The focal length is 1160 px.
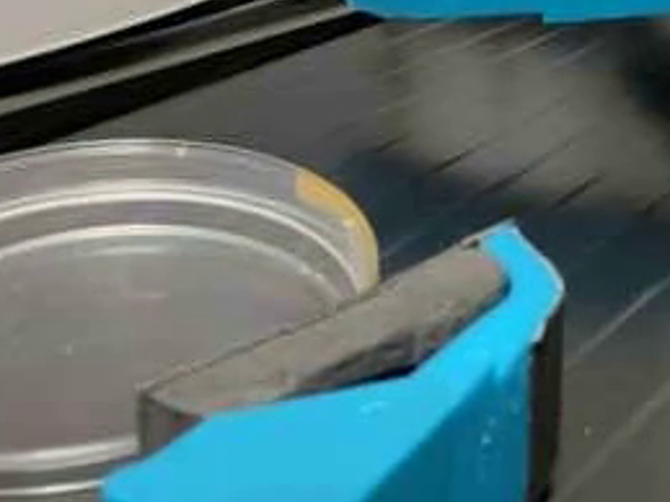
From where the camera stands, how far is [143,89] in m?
0.33

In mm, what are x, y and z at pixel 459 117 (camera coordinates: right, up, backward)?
(31, 33, -287)

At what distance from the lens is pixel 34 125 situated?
0.31 meters

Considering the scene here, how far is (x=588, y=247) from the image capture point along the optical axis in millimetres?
229

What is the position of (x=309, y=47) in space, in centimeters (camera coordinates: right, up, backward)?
(-0.8, 6.1, -34.7)

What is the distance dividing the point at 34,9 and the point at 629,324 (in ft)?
0.57

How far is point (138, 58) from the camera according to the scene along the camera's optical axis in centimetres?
33.3

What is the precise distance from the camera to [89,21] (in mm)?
312

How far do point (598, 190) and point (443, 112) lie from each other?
0.05 metres

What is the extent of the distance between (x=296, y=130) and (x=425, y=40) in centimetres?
7.4

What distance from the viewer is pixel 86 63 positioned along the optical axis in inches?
12.65

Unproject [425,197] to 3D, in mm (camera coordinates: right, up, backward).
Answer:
(19, 11, -249)

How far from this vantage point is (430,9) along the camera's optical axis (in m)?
0.27

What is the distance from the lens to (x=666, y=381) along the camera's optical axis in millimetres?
189

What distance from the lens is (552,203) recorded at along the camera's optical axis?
0.25m
